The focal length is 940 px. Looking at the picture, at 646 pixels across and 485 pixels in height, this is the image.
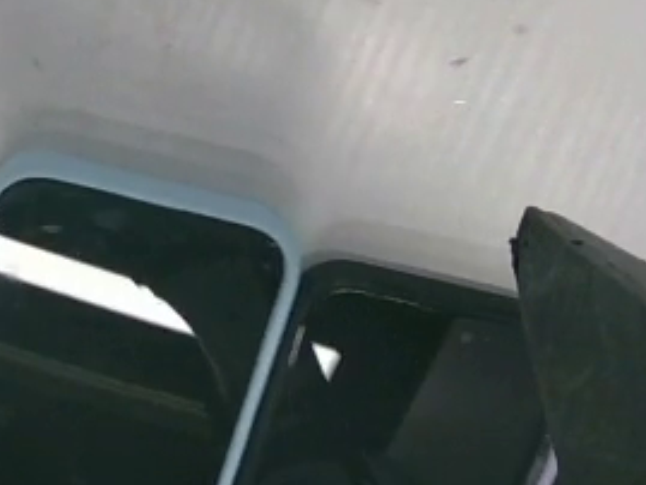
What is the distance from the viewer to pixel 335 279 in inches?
8.95

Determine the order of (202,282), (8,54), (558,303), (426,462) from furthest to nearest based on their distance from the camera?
(426,462) > (202,282) > (8,54) > (558,303)

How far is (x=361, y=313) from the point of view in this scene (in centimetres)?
23.2

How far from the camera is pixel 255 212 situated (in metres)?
0.222

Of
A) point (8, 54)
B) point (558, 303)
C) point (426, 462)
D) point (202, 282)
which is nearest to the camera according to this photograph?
point (558, 303)

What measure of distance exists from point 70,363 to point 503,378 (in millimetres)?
108

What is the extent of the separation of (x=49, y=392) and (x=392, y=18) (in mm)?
119

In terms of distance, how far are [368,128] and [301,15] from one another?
1.26 inches

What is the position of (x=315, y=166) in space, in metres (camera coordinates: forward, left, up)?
(0.225, 0.002, 0.018)

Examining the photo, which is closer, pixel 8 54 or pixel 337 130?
pixel 8 54

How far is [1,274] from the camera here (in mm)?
210

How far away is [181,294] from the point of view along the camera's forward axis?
220 millimetres

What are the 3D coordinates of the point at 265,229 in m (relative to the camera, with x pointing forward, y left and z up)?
(0.220, 0.014, 0.003)

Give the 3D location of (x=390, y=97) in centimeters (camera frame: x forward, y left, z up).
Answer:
(22.3, -1.6, 3.5)

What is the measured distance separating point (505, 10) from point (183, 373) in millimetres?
115

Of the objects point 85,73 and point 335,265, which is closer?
point 85,73

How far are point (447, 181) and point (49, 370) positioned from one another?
0.106m

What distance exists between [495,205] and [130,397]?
0.101 meters

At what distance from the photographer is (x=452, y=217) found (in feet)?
0.779

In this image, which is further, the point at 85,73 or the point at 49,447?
the point at 49,447

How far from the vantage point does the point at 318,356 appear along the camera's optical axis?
23.4 centimetres

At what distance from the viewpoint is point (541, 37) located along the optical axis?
226mm

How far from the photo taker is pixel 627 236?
251 mm
